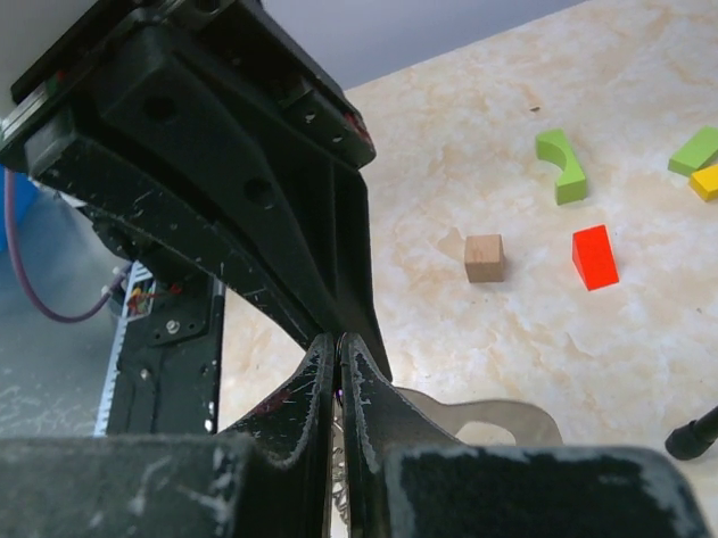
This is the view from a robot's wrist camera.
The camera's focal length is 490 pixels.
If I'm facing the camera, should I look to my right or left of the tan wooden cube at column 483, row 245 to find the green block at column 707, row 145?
left

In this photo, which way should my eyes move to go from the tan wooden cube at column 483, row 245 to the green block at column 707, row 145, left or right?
right

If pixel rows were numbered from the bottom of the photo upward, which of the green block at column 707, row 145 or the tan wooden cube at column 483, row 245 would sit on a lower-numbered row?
the tan wooden cube

